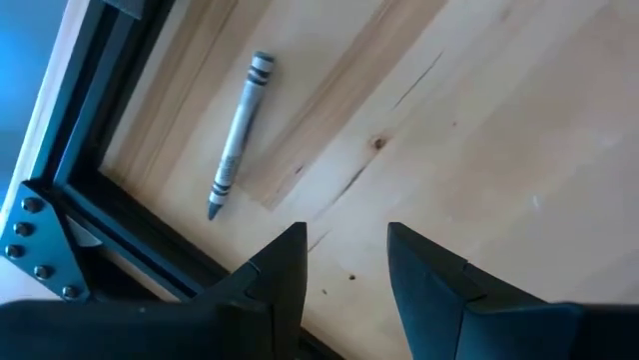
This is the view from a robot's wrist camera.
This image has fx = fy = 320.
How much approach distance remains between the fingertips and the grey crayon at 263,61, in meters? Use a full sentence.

The axial distance from the jaws to the grey crayon at 263,61 is 0.054 m.

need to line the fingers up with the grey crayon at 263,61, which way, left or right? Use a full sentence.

Relative to the end effector, the grey crayon at 263,61 falls on the left.

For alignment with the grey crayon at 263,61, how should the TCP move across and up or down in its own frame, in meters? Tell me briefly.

Go 0.036 m to the left and 0.057 m up.

